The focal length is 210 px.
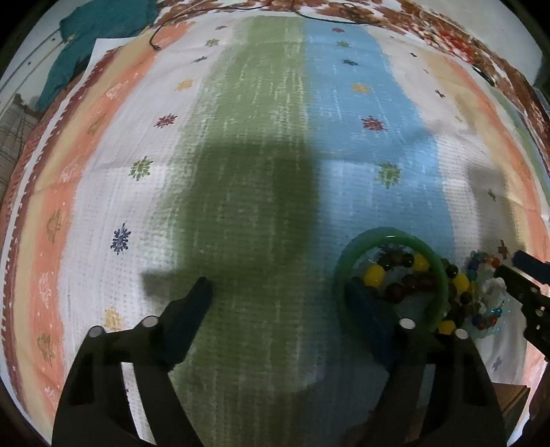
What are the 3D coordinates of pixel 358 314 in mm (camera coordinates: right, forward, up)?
(38, 91, -42)

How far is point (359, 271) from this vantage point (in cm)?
11.9

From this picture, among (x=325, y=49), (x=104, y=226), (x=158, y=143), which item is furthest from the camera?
(x=325, y=49)

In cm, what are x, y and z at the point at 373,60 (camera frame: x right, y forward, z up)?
(12.9, 19.8, 22.6)

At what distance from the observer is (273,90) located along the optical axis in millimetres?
169

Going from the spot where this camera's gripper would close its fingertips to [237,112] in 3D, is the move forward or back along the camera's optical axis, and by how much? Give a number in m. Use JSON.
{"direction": "forward", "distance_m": 0.028}

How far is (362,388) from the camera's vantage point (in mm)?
96

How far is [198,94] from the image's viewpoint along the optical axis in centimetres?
16.9

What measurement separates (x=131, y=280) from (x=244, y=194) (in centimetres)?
9.6

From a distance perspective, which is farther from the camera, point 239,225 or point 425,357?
point 239,225

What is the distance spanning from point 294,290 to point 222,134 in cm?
12.6

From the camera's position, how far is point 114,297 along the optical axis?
10.7 cm

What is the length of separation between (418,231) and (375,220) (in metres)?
0.035

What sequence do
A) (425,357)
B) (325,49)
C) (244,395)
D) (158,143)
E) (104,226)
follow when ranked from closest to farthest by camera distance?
(425,357) → (244,395) → (104,226) → (158,143) → (325,49)

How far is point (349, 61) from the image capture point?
0.632ft

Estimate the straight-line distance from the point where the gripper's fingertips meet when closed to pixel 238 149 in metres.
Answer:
0.097

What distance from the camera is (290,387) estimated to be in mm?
95

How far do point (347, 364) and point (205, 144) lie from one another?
0.589 feet

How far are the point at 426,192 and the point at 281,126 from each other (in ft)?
0.412

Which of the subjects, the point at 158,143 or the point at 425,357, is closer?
the point at 425,357

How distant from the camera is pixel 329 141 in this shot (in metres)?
0.148

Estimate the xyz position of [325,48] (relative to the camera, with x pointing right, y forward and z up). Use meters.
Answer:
(0.062, 0.202, 0.239)

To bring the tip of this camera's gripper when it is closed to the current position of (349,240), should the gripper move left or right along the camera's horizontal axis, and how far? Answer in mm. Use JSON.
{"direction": "right", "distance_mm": 43}

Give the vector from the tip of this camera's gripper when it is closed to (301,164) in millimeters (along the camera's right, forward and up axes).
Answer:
(16, 10, 77)

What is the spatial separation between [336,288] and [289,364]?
5.2cm

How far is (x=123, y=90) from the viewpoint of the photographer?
18.6cm

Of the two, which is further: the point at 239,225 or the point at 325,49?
the point at 325,49
